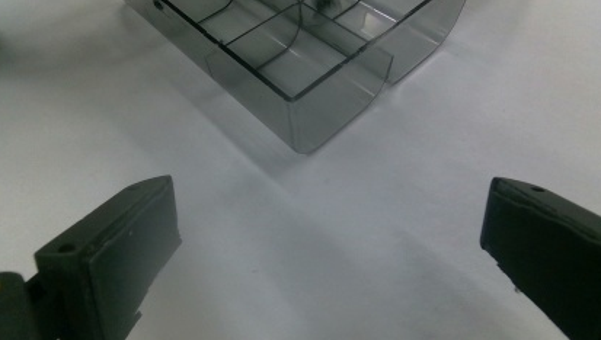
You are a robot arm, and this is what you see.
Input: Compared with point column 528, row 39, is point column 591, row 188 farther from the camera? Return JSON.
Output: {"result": false}
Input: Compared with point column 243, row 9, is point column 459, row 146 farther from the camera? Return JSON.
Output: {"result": false}
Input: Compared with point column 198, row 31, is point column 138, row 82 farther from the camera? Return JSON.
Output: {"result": true}
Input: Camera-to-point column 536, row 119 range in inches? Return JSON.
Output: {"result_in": 6.0}
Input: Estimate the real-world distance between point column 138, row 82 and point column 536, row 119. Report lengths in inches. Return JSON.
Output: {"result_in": 8.2}
